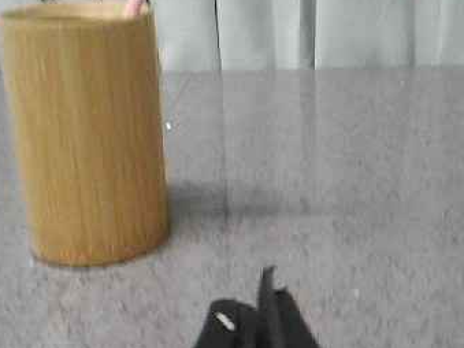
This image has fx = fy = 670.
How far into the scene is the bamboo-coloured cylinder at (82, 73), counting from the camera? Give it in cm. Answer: about 33.0 cm
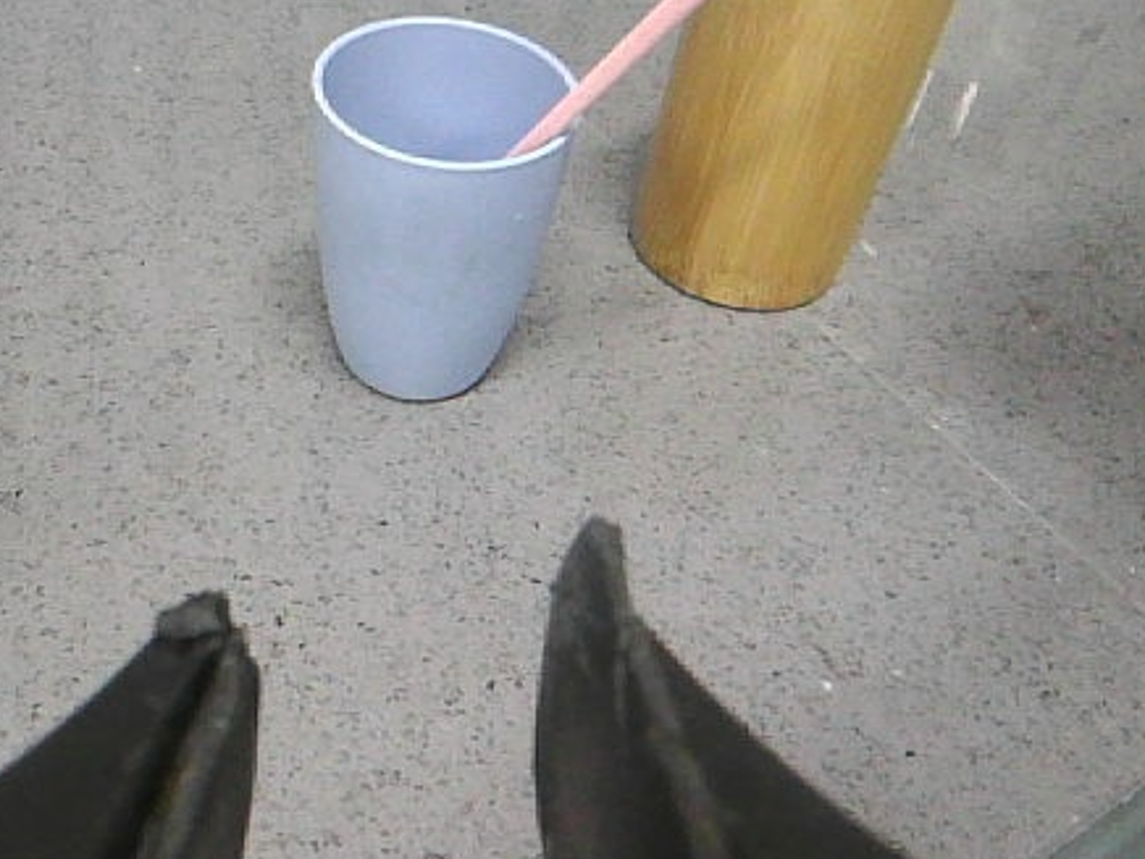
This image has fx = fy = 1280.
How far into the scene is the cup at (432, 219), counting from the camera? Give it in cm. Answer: about 35.8 cm
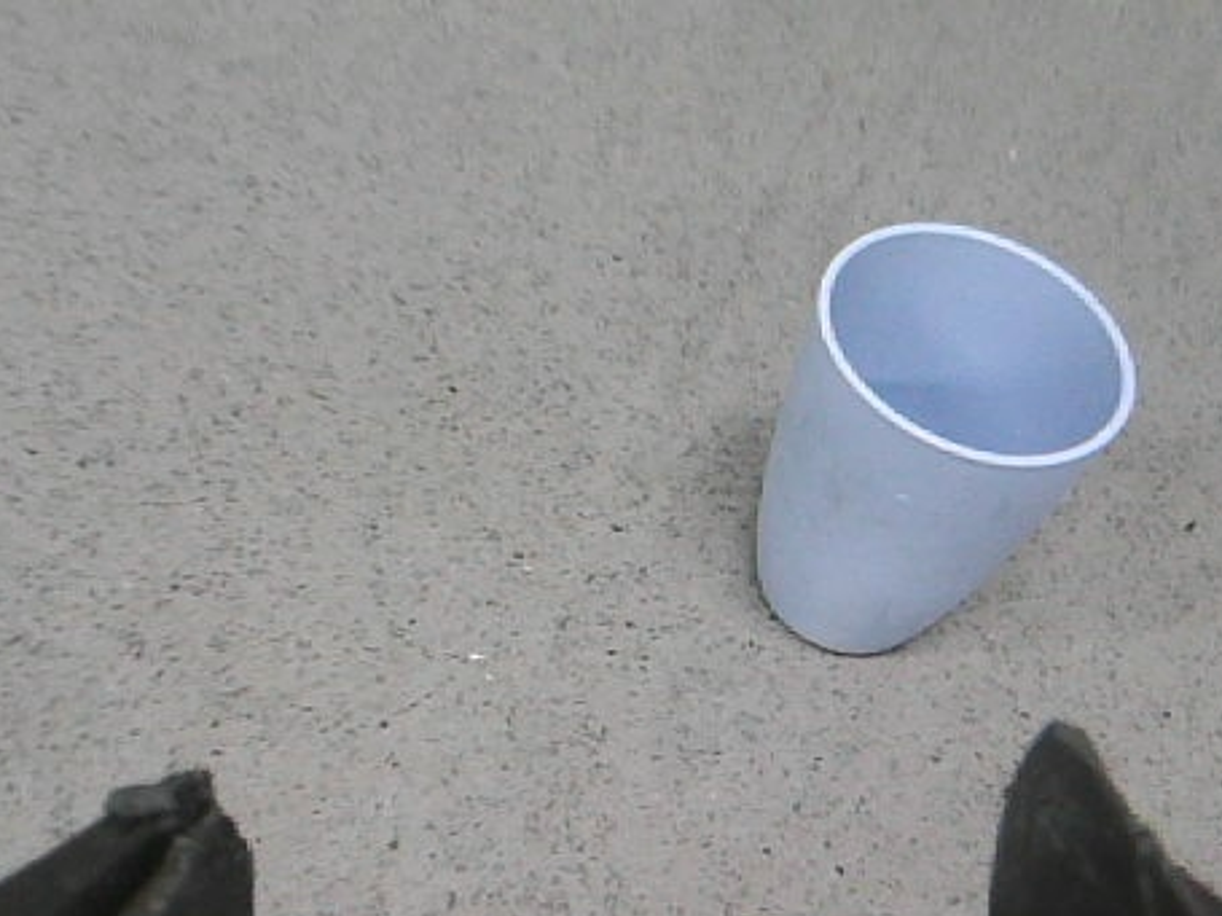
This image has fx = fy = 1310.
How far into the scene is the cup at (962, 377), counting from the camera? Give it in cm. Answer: about 36.4 cm
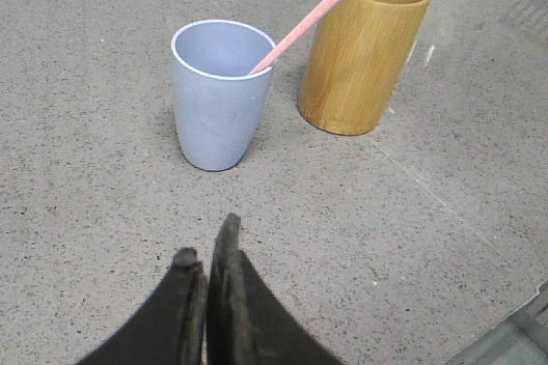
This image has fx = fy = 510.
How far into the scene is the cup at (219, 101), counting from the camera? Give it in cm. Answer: about 36.0 cm
